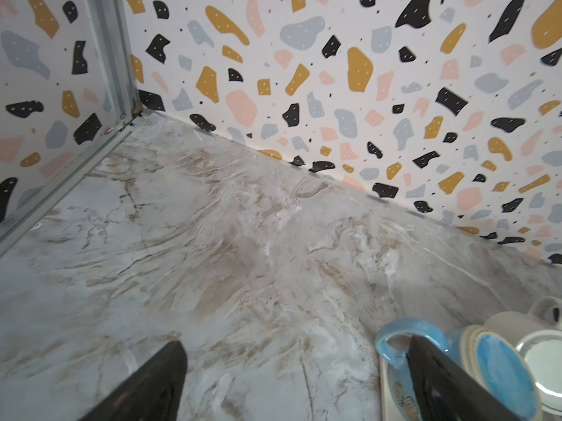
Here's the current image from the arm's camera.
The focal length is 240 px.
| horizontal and vertical fingertip correction for the mug at (555, 370) | 270mm right; 163mm down. |
| tool tip to the mug at (555, 370) along axis | 94mm. |
